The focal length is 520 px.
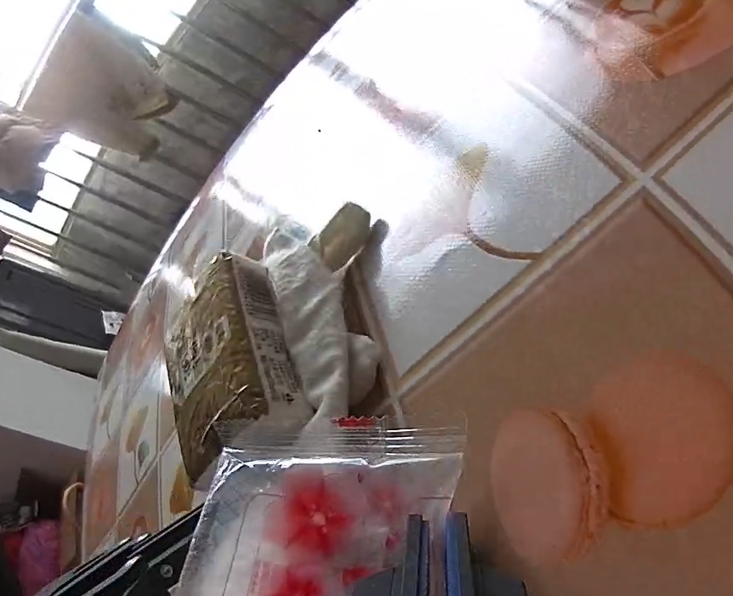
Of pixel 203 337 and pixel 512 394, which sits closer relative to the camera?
pixel 512 394

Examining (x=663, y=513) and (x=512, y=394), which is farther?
(x=512, y=394)

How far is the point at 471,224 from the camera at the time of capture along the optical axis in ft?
0.546

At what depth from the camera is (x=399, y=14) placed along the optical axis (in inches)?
12.04

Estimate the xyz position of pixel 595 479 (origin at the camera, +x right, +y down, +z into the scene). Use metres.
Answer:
(0.049, 0.038, 0.100)

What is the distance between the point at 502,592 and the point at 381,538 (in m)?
0.044

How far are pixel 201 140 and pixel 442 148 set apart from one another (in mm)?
2383

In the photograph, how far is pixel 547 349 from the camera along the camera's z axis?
0.124 meters

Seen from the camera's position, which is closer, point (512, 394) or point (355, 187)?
point (512, 394)

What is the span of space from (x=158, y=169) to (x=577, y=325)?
2560 millimetres

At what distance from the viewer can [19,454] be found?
4.033 feet

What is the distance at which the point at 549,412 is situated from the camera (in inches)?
4.58

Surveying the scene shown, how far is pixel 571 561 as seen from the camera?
0.313 ft

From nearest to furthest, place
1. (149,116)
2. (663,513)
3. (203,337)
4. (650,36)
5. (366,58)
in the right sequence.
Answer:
1. (663,513)
2. (650,36)
3. (203,337)
4. (366,58)
5. (149,116)

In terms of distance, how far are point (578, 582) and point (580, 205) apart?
0.320 ft

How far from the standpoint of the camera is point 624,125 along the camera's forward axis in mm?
133

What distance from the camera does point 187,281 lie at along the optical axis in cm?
39.3

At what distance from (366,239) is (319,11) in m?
2.237

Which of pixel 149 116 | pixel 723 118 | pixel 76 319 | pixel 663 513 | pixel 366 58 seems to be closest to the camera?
pixel 663 513

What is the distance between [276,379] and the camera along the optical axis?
170mm

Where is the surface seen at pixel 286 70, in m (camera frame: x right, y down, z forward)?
(-0.383, -1.040, 2.210)

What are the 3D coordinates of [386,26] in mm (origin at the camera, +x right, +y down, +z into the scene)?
(6, -179, 310)

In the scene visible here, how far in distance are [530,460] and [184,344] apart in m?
0.149
